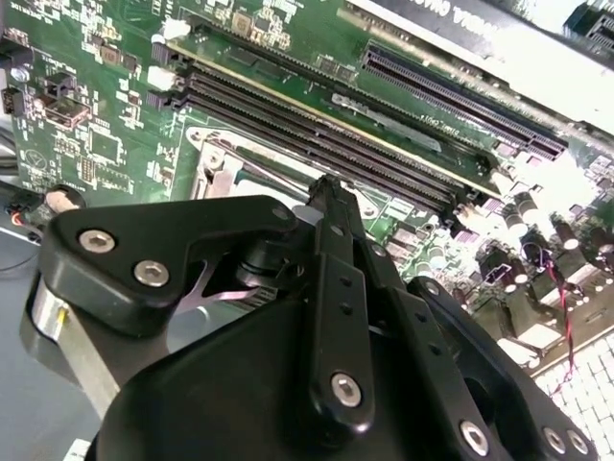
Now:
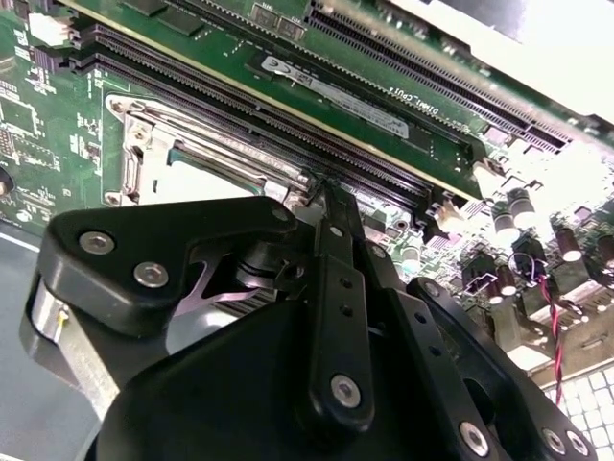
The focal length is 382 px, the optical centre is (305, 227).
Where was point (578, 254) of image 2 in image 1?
[576, 242]
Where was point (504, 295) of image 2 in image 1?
[517, 283]
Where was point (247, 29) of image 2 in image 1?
[313, 74]
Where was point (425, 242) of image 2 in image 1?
[453, 237]
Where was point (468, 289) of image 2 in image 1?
[487, 280]
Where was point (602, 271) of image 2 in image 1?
[596, 258]
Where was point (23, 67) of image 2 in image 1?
[119, 107]
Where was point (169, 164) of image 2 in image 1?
[235, 183]
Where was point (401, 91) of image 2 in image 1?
[430, 118]
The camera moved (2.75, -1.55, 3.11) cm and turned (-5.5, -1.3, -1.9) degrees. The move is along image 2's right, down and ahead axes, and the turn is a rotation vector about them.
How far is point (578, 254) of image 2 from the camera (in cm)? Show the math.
In image 1: (576, 242)
Lens distortion: small
Without the rotation = (576, 242) rotated by (5.5, 1.3, 1.9) degrees = (589, 215)
Shift in y = 215 - 254 = -39 px
Pixels from centre = 215 - 227 = -12 px
Depth = (focal length * move down - pixels from centre * move ahead) / shift = (382 * (-1.55) - (-12) * 3.11) / (-39) = (-592.1 - (-37.32)) / (-39) = -554.78 / (-39) = 14.2 cm
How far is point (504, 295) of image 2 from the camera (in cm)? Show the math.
In image 1: (517, 283)
Lens distortion: small
Without the rotation = (517, 283) rotated by (5.5, 1.3, 1.9) degrees = (525, 254)
Shift in y = 254 - 295 = -41 px
Pixels from centre = 254 - 227 = 27 px
Depth = (focal length * move down - pixels from centre * move ahead) / shift = (382 * (-1.55) - 27 * 3.11) / (-41) = (-592.1 - 83.97) / (-41) = -676.07 / (-41) = 16.5 cm
